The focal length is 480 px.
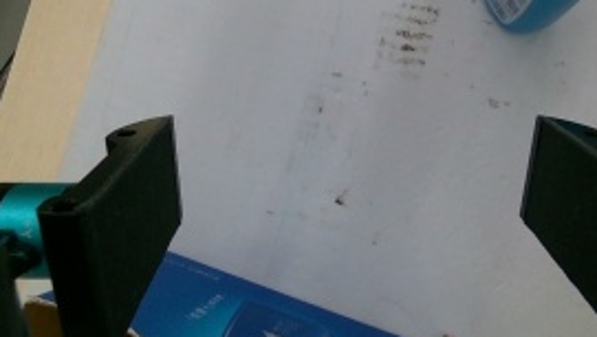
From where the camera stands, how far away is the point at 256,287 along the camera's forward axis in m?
0.387

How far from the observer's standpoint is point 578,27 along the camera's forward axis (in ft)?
1.176

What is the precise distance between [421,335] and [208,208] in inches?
7.78

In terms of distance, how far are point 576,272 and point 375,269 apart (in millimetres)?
298

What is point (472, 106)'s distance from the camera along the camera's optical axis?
371 millimetres

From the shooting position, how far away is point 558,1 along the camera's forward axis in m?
0.287

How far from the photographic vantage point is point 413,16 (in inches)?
14.86

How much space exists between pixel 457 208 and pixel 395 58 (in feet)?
0.421

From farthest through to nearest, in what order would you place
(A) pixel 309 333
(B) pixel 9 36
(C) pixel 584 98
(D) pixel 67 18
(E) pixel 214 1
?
(B) pixel 9 36
(D) pixel 67 18
(E) pixel 214 1
(C) pixel 584 98
(A) pixel 309 333

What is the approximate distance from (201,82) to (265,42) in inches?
2.52

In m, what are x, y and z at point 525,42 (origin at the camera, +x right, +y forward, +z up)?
(0.179, 0.364, 0.099)

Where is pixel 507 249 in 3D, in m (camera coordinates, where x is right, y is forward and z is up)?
(0.161, 0.367, -0.062)

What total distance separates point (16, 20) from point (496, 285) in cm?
128.7

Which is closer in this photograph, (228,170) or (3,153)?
(228,170)

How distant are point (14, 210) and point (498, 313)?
367mm

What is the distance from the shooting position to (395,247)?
380mm

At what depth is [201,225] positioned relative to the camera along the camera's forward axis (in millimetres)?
404

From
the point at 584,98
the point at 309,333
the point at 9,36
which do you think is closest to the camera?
the point at 309,333

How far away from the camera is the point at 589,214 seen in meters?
0.086

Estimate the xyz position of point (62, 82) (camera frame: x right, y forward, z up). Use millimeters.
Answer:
(-217, 441, 80)

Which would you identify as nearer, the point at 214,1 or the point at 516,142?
the point at 516,142

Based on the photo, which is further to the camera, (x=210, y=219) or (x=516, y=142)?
(x=210, y=219)

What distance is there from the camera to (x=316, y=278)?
389 millimetres
